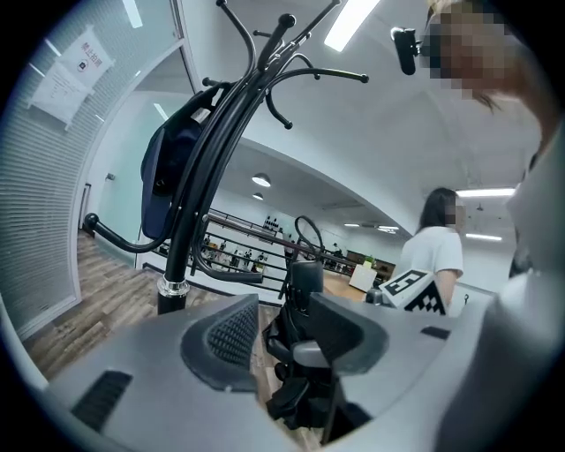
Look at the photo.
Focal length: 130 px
Query: I need to know which of the dark blue bag at (172, 169) and the spot at (373, 127) is farther from the camera.
A: the spot at (373, 127)
B: the dark blue bag at (172, 169)
Result: A
Query: I need to know which of the spot at (260, 145) and the spot at (231, 338) is farther from the camera.
A: the spot at (260, 145)
B: the spot at (231, 338)
Result: A
Query: I need to know which of the spot at (243, 309) and the spot at (335, 155) is farther from the camera.
A: the spot at (243, 309)
B: the spot at (335, 155)
Result: B
